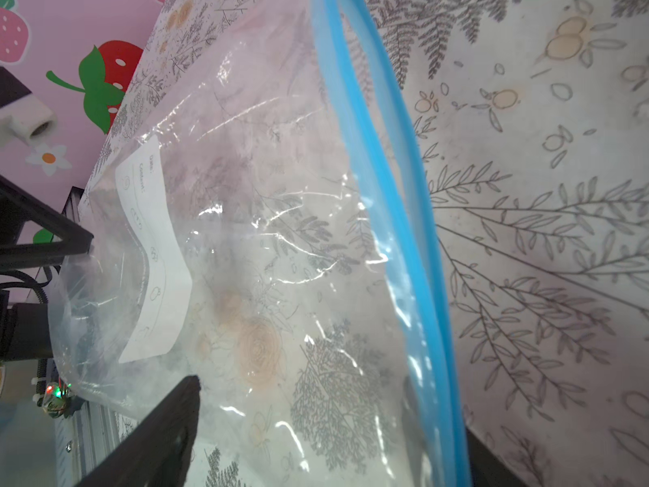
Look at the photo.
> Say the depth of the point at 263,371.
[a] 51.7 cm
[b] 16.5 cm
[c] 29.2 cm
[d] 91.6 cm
b
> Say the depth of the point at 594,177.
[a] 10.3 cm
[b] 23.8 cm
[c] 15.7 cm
a
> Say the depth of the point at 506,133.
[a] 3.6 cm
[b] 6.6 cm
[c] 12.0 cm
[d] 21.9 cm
c
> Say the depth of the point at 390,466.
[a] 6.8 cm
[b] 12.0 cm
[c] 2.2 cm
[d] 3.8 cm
b
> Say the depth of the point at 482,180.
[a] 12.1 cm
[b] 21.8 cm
a
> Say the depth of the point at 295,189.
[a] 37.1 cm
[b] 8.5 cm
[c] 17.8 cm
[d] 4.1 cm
c
